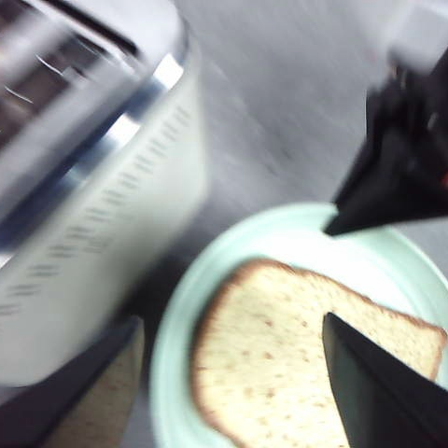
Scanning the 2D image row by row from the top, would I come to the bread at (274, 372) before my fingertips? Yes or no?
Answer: No
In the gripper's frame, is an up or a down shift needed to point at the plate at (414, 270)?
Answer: Down
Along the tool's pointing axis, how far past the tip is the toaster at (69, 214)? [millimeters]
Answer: Approx. 97mm
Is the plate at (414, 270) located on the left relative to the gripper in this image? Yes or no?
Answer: No
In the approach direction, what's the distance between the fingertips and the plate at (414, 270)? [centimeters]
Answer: Approx. 14.4cm
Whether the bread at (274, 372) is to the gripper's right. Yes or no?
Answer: Yes
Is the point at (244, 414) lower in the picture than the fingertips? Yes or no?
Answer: Yes
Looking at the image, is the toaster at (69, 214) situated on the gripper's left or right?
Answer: Left
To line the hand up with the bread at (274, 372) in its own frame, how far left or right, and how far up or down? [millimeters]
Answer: Right by 21mm, down by 90mm
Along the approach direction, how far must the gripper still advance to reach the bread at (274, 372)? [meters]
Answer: Approx. 0.089m
